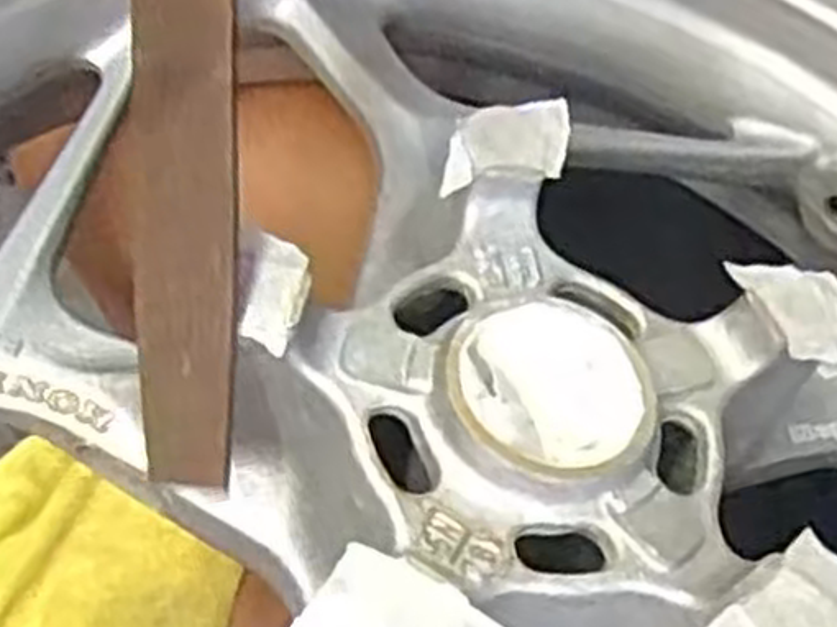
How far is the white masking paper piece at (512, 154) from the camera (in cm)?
26.7
